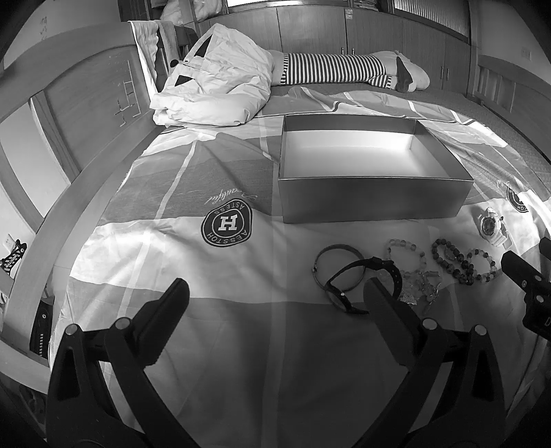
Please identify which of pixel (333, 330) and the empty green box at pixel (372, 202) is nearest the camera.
Pixel (333, 330)
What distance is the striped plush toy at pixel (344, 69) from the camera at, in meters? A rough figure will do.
0.79 m
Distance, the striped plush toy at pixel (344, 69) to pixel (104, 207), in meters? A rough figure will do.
1.09 m
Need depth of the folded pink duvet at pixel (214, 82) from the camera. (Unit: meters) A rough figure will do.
0.53 m
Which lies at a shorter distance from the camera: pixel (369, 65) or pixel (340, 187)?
Pixel (340, 187)
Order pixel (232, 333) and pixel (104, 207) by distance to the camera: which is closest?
Pixel (232, 333)
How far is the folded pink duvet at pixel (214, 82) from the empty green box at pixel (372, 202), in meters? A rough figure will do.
0.58 m
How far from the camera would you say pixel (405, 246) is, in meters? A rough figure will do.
0.23 m
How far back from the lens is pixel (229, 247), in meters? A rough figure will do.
0.26 m
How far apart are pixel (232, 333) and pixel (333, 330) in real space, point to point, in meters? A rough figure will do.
0.10 m
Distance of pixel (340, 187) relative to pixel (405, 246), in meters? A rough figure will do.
0.11 m
